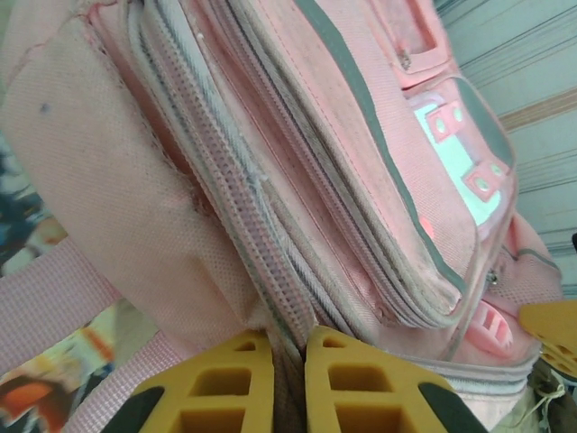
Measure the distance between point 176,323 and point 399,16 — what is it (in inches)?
12.86

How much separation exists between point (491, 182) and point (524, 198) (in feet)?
1.175

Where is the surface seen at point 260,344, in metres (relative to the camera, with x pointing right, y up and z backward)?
(-0.006, -0.029, -0.079)

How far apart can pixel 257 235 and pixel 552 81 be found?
62.8 centimetres

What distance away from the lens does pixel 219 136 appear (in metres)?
0.079

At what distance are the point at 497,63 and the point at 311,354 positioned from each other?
2.125 feet

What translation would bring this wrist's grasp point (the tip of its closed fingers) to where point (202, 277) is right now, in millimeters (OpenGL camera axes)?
(-23, 17, 0)

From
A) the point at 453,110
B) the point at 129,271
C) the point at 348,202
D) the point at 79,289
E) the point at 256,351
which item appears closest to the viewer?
the point at 256,351

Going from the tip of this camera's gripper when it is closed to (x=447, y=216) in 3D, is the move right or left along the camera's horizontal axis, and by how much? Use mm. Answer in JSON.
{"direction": "right", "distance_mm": 108}

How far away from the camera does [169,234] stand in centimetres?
9.1

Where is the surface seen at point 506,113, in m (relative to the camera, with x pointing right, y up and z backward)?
(0.362, 0.165, -0.569)

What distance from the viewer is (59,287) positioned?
5.90 inches

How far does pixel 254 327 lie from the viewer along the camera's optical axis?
91mm

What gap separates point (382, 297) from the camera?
13.5 cm

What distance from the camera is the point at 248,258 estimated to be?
0.082 m

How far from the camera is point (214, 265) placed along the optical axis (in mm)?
90

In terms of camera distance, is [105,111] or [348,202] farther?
[348,202]

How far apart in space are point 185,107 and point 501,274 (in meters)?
0.272

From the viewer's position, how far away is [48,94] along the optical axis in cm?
9.4

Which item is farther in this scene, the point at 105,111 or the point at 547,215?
the point at 547,215

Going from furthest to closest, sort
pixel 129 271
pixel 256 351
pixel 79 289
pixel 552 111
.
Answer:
pixel 552 111 → pixel 79 289 → pixel 129 271 → pixel 256 351

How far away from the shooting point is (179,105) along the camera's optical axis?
0.262 ft

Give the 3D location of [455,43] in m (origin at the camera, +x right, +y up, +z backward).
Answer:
(0.291, 0.290, -0.592)

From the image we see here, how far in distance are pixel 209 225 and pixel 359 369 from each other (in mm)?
48

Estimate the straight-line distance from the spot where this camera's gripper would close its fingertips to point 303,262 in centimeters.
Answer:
2.2

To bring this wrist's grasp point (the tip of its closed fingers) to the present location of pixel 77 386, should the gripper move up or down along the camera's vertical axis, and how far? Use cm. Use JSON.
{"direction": "down", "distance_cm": 3.8}

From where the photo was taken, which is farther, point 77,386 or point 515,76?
point 515,76
